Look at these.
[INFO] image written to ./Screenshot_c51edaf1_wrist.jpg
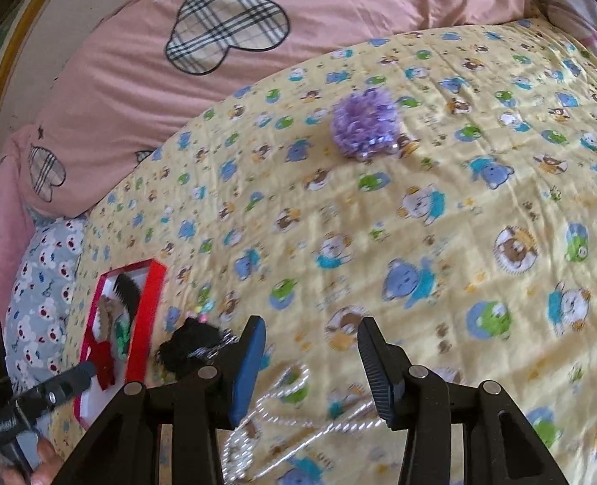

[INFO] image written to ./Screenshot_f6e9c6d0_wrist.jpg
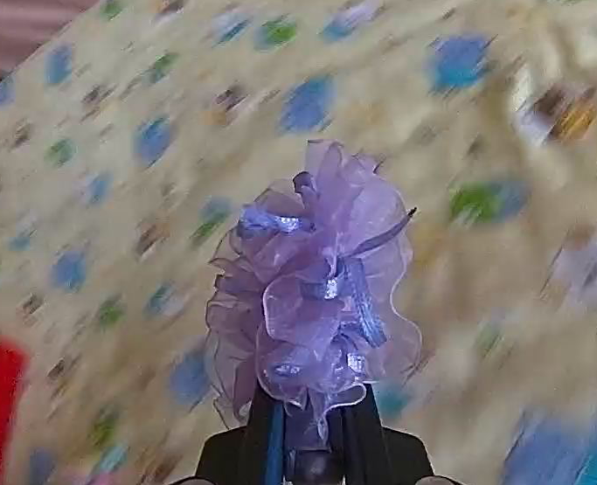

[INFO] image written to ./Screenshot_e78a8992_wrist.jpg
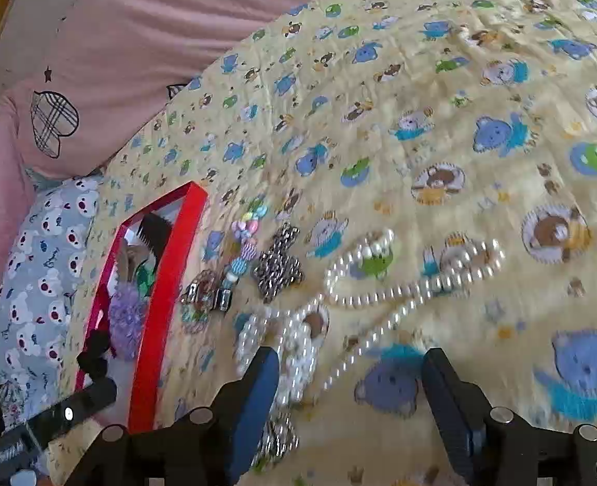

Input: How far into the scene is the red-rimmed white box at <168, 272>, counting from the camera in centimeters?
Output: 31.1 centimeters
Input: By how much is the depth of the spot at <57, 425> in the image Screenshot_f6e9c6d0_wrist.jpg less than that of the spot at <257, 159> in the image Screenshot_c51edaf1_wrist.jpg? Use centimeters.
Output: 4.2 centimeters
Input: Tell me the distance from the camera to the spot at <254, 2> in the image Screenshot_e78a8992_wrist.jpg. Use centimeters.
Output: 39.4 centimeters
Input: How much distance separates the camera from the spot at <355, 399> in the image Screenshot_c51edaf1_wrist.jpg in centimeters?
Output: 13.0 centimeters
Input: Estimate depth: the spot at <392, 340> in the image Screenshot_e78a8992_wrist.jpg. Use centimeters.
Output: 12.9 centimeters
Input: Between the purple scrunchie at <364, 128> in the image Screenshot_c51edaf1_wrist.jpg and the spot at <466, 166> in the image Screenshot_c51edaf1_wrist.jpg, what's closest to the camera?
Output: The spot at <466, 166> in the image Screenshot_c51edaf1_wrist.jpg
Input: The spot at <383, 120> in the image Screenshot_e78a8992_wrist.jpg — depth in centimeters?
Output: 22.5 centimeters
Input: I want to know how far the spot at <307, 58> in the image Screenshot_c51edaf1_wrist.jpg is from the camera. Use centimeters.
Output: 34.5 centimeters
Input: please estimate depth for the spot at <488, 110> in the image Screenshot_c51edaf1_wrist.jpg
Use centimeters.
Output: 18.1 centimeters
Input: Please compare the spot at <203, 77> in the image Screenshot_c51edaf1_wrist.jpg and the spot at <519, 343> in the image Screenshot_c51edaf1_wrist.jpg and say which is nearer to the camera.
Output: The spot at <519, 343> in the image Screenshot_c51edaf1_wrist.jpg
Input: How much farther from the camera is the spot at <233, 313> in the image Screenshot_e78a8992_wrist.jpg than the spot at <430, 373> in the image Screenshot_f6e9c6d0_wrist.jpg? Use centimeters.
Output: 7.1 centimeters
